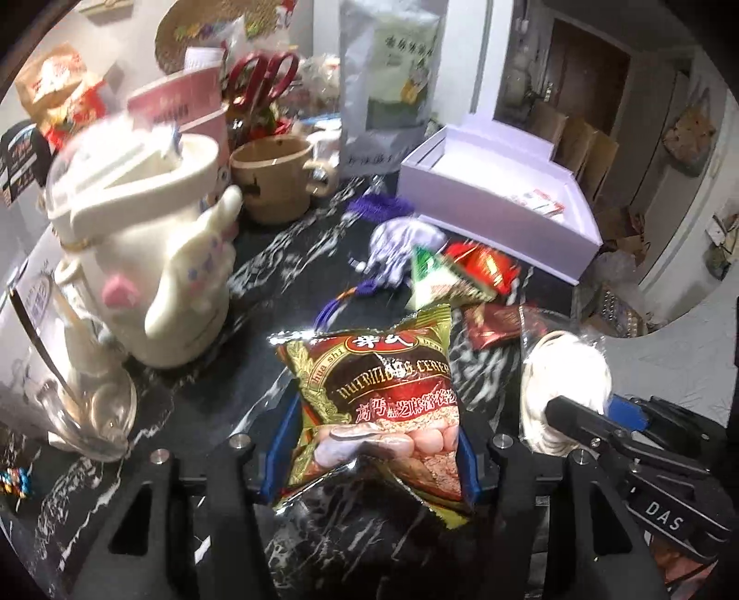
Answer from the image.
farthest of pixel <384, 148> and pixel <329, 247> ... Pixel <384, 148>
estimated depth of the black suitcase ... Black suitcase not found
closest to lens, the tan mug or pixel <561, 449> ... Pixel <561, 449>
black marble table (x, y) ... <221, 396>
